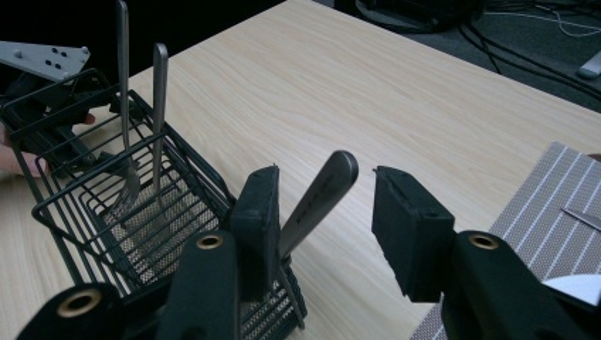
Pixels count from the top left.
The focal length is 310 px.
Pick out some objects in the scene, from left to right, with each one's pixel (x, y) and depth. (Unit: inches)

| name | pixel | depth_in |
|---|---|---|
| gray woven placemat | [549, 241] | 10.3 |
| silver knife | [593, 221] | 10.5 |

